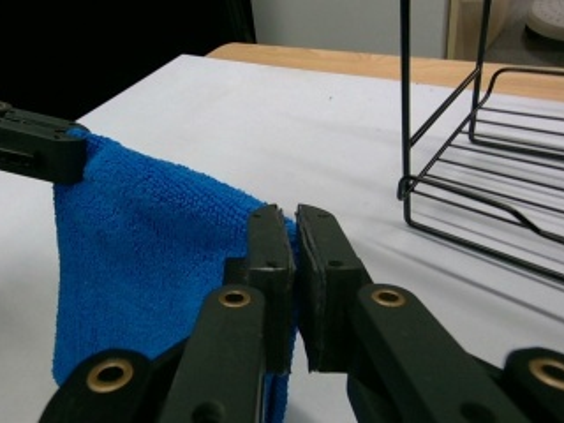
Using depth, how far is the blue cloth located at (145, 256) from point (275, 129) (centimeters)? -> 27.0 cm
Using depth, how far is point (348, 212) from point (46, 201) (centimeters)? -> 32.0 cm
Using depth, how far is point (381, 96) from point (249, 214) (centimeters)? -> 33.5 cm
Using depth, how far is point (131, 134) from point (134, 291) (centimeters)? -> 35.4 cm
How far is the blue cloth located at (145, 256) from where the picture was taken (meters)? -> 0.157 m
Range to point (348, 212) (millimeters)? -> 293 mm
